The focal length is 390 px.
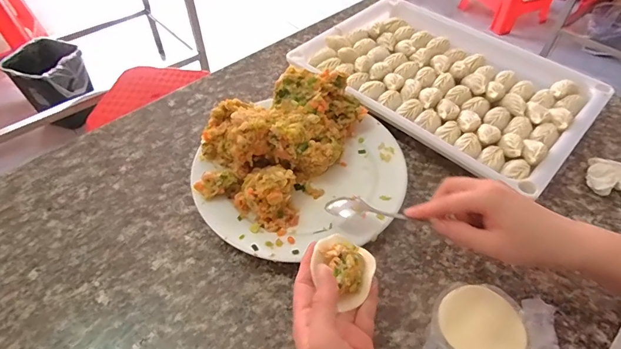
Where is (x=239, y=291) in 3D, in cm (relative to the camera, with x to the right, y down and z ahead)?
(-7.2, 11.9, 39.9)

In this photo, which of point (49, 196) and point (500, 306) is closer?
point (500, 306)

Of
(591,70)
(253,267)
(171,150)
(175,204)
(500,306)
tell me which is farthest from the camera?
(591,70)

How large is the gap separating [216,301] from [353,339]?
14.6cm

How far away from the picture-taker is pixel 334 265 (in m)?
0.341

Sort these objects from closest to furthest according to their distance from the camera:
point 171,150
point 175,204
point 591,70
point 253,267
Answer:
1. point 253,267
2. point 175,204
3. point 171,150
4. point 591,70

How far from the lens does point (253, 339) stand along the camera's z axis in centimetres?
36.9

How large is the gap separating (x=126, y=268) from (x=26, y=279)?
99 millimetres

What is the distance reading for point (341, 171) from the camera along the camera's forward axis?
481mm

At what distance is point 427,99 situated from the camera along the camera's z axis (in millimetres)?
512

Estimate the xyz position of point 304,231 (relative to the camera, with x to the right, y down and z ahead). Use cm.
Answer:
(-0.7, 6.2, 42.7)

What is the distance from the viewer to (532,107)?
1.674 ft

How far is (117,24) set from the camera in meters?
1.860

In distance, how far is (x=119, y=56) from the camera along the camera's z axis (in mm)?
1847

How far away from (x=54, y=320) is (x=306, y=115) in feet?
1.079

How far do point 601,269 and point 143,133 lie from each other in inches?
20.87

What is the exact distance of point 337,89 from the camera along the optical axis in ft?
1.593

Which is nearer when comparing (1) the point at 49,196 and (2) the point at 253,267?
(2) the point at 253,267

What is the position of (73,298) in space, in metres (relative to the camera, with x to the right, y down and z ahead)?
(-0.235, 0.124, 0.392)

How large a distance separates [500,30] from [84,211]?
86.64 inches

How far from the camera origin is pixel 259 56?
65.4cm

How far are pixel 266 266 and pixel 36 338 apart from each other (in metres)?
0.222

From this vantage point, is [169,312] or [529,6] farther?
[529,6]
